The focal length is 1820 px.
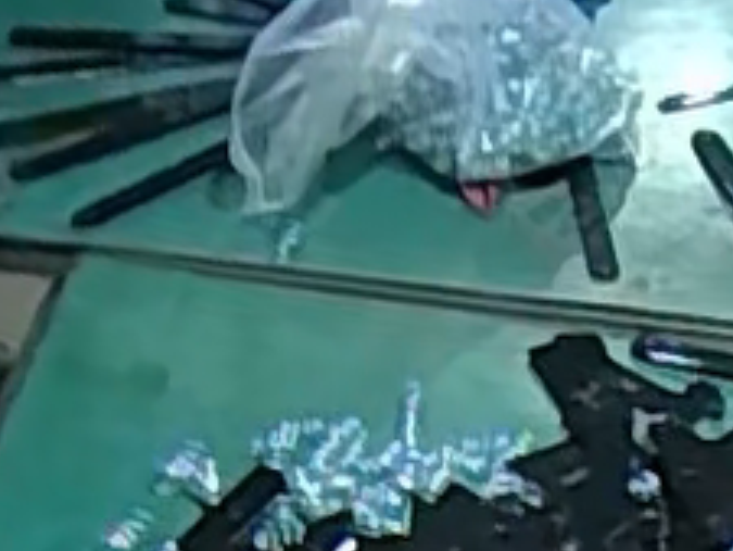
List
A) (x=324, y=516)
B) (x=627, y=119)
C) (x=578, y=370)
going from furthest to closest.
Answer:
1. (x=627, y=119)
2. (x=578, y=370)
3. (x=324, y=516)

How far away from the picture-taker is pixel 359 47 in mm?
908

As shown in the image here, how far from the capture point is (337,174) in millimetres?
977

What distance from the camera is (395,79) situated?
915 mm

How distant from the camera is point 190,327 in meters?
0.883

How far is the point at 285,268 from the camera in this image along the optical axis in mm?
892

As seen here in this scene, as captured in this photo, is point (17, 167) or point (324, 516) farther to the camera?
point (17, 167)

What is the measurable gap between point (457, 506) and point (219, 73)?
373 millimetres

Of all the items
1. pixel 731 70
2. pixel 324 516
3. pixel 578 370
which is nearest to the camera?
pixel 324 516

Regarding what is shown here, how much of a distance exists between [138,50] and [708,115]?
0.328 meters

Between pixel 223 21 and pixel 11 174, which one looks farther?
pixel 223 21

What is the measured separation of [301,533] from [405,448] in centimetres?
7.1

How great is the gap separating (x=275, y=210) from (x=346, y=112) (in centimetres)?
6.4

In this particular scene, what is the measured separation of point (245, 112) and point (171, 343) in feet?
0.447

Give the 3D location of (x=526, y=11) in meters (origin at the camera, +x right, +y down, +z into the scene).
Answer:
(0.084, -0.139, 0.963)

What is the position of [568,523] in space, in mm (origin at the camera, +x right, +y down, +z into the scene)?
(85, 104, 760)

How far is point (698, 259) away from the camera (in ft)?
2.956

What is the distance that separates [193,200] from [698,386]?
0.920ft

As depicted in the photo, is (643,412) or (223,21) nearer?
(643,412)

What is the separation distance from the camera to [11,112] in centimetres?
104.2

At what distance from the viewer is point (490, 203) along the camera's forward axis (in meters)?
0.953

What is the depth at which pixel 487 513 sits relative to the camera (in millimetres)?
761

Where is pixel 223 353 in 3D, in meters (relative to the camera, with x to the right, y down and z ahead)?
(-0.068, 0.037, 0.872)
